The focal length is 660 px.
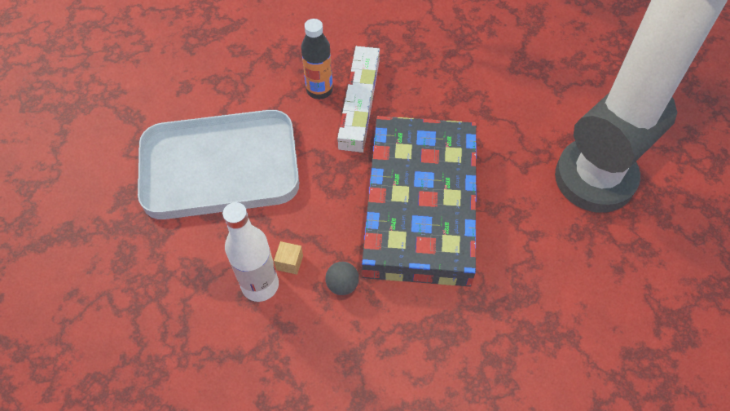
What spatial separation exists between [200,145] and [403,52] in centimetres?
43.3

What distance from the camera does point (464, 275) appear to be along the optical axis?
3.333ft

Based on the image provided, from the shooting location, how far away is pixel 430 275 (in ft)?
3.37

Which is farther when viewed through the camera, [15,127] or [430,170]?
[15,127]

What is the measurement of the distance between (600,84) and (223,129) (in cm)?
71.3

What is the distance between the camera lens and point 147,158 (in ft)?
3.85

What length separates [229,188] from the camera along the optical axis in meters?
1.14

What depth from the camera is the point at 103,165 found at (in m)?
1.17

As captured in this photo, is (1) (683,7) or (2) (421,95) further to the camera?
(2) (421,95)

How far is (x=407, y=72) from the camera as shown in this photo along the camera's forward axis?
127.7cm

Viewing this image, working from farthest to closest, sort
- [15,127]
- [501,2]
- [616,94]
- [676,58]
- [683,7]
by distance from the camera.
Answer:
[501,2], [15,127], [616,94], [676,58], [683,7]

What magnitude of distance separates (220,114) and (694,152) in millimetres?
860

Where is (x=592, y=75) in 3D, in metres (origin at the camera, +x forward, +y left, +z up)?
(1.271, -0.437, 0.249)

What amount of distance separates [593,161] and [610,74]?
1.052ft

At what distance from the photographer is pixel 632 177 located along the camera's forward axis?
111.3 cm

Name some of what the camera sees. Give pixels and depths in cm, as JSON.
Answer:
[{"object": "block", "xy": [288, 258], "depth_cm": 104.0}, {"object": "bottle", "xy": [249, 255], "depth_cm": 91.3}, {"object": "box", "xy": [358, 99], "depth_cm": 119.7}]

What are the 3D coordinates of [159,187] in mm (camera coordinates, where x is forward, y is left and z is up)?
(1145, 356, 32)

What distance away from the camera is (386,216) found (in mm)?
1054
